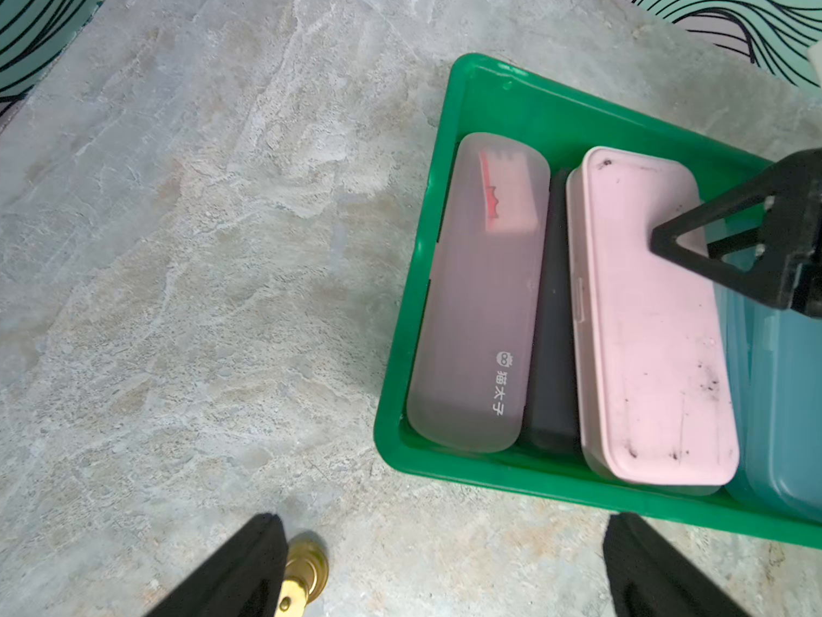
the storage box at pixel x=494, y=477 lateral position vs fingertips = right by 0.02 meters
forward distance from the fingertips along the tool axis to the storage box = 0.06 meters
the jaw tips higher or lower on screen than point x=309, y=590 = higher
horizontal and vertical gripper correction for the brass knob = left by 0.07 meters; down by 0.09 meters
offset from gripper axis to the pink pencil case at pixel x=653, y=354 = right by 0.13 meters; down by 0.03 meters
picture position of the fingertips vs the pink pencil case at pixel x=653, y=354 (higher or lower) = lower
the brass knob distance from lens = 0.17 meters
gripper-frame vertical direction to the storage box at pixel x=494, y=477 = down
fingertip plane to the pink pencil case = 0.13 meters
